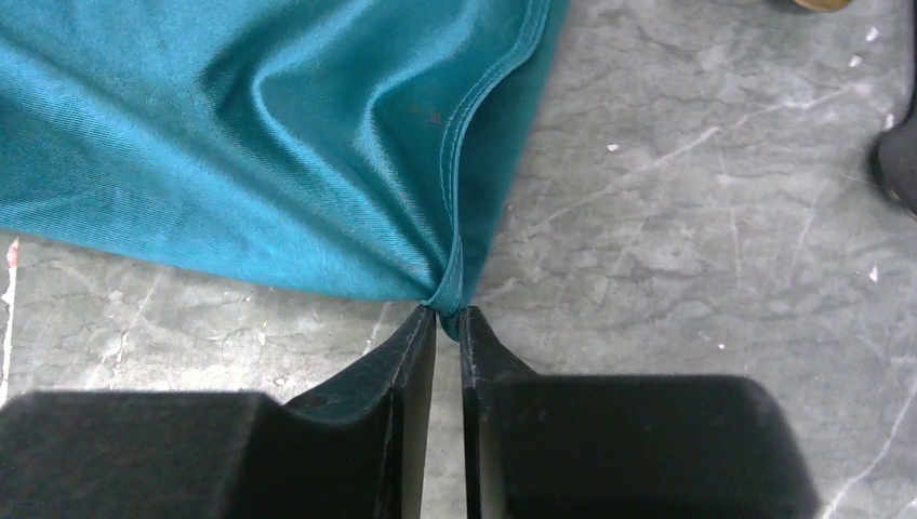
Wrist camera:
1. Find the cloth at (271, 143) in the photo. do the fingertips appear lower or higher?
In the photo, the fingertips appear lower than the cloth at (271, 143).
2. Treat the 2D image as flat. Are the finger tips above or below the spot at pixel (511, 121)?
The finger tips appear below the spot at pixel (511, 121) in the 2D image.
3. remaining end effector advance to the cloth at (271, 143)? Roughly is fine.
6 cm ahead.
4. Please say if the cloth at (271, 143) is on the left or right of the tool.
My answer: left.
